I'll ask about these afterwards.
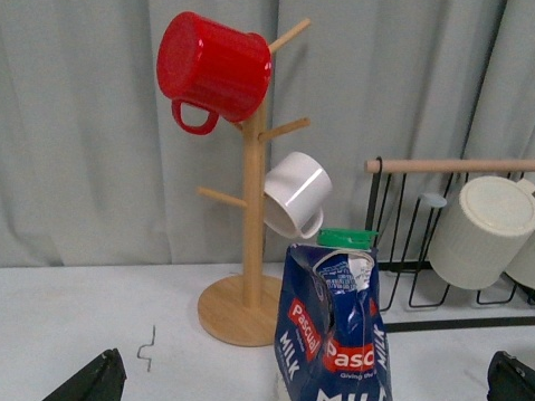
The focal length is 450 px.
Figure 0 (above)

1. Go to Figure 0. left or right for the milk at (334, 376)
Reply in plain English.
The answer is right.
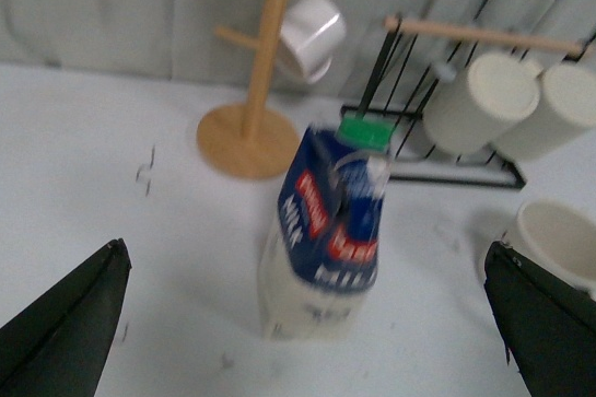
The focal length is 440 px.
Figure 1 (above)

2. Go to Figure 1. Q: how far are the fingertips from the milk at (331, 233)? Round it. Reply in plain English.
Distance is 0.16 meters.
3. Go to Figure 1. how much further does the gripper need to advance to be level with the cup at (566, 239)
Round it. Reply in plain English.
About 0.25 meters along the axis.
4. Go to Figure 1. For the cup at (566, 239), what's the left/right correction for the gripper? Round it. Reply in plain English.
For the cup at (566, 239): 0.29 meters right.
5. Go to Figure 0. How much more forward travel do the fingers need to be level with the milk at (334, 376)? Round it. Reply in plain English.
0.10 meters or so.
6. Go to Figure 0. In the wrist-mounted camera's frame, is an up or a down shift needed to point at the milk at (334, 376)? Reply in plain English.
The gripper should go down.
